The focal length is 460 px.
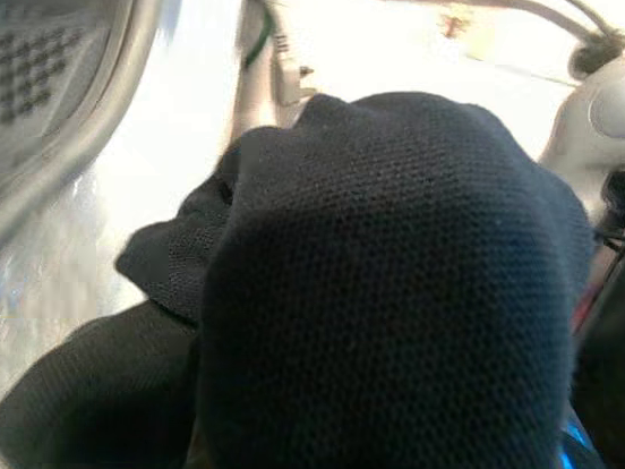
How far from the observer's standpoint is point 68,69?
20.1 centimetres

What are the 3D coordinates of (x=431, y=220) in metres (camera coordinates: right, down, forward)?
(0.014, -0.002, 0.055)

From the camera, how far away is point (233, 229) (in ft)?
0.21

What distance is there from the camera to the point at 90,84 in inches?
8.21

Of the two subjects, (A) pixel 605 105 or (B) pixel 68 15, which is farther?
(A) pixel 605 105

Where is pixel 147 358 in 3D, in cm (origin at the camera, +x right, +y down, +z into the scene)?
(-2.8, 2.1, 7.8)

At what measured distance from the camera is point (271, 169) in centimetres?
6.6

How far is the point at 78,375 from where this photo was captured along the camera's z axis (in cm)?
7.8

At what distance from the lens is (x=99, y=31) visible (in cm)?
21.0

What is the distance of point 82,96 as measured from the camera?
20.5cm

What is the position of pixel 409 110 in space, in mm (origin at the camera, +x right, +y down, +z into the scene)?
(14, -18, 66)

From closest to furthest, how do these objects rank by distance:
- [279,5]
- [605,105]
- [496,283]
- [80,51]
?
[496,283] < [80,51] < [605,105] < [279,5]

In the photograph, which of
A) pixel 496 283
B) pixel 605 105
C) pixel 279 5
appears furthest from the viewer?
pixel 279 5

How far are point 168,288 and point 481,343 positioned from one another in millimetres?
57

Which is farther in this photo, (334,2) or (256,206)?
(334,2)

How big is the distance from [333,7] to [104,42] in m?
0.29

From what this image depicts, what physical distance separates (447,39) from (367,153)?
1.444ft

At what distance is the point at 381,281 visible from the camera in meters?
0.06

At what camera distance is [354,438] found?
0.175ft

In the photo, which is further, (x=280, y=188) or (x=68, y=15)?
(x=68, y=15)

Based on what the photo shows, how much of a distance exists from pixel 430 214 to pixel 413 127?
14 millimetres

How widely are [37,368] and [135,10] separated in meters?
0.19

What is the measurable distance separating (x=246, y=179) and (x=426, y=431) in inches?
1.65
